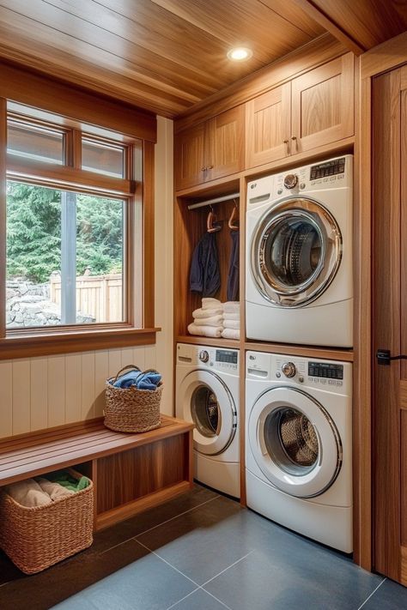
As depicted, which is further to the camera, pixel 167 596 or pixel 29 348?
pixel 29 348

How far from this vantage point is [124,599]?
1.69 meters

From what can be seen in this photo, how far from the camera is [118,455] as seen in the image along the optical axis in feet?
7.57

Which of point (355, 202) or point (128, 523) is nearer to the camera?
point (355, 202)

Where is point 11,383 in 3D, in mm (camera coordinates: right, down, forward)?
(-1067, 439, 2283)

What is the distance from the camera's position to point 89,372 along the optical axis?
262 cm

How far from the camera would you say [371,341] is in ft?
6.15

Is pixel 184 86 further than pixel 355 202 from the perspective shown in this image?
Yes

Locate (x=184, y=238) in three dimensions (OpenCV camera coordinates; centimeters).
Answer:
(-14, -49, 299)

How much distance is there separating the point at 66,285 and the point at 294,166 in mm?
1563

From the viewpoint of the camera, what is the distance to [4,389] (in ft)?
7.41

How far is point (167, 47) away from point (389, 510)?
8.13ft

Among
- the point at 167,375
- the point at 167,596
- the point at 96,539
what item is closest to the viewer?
the point at 167,596

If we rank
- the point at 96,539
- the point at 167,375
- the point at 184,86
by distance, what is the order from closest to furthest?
the point at 96,539
the point at 184,86
the point at 167,375

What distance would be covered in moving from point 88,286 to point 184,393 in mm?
987

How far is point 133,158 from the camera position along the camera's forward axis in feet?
9.55

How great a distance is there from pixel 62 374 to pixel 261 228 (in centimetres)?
147

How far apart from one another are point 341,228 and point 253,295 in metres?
0.63

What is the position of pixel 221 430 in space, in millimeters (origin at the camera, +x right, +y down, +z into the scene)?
(111, 791, 2590)

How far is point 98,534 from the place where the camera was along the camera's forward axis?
2158 mm

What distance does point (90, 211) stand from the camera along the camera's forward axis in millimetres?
2742

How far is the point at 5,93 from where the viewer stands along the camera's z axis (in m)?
2.22

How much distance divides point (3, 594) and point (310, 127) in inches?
101
